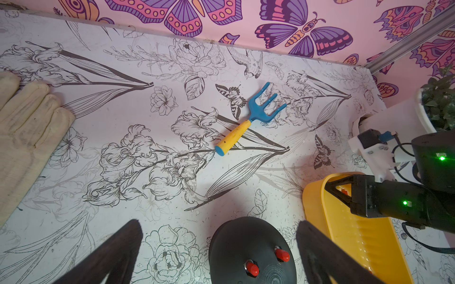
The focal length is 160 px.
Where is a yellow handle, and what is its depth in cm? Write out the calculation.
Pixel: (246, 122)
Opposite edges: (217, 152), (250, 121)
Span in pixels = sqrt((250 - 217)^2 + (152 - 121)^2) = 45 px
Actual span ≈ 10.2 cm
Distance from the camera = focal length * actual span / span in pixels = 160 * 10.2 / 45 = 36.3 cm
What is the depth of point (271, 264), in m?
0.185
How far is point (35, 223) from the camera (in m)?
0.223
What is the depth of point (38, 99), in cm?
25.9
